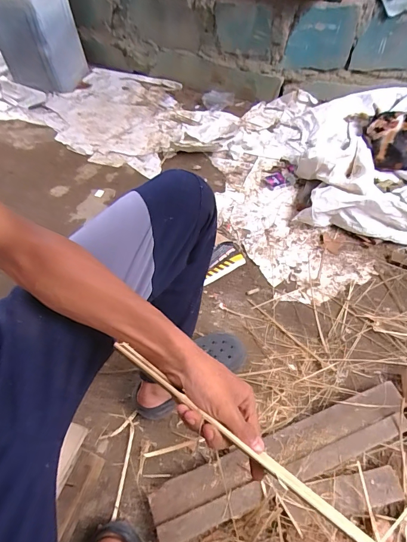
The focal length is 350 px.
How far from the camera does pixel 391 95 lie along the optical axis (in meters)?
1.31

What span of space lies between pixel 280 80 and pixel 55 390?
136.4 centimetres

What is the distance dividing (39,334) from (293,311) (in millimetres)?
666

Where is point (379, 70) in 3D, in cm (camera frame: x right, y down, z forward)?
(66.8, -76.3, 131.6)

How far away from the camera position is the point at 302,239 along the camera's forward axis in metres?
1.06

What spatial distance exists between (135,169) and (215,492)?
3.315 ft

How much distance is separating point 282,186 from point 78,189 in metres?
0.68

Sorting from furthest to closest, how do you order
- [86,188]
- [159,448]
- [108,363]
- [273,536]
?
1. [86,188]
2. [108,363]
3. [159,448]
4. [273,536]

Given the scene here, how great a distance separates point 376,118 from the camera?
1249 mm

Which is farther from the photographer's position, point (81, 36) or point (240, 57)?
point (81, 36)

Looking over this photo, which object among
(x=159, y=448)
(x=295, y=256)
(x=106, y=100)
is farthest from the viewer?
(x=106, y=100)

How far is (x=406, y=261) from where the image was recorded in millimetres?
979

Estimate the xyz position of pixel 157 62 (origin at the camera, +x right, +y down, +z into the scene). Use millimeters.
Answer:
(-186, -862, 1472)

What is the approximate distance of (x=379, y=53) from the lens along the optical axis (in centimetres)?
126.7

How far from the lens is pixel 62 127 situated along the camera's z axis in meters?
1.39

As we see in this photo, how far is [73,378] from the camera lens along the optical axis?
451 mm

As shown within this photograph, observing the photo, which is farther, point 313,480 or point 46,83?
point 46,83

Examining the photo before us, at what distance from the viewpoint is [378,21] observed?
118.1 centimetres

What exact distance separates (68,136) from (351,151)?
3.372ft

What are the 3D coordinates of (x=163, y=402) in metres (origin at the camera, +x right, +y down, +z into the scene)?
(-0.083, 0.279, 0.748)

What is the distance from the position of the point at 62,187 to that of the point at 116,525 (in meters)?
0.98

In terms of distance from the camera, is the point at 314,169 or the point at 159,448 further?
the point at 314,169

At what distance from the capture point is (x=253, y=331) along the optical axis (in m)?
0.92
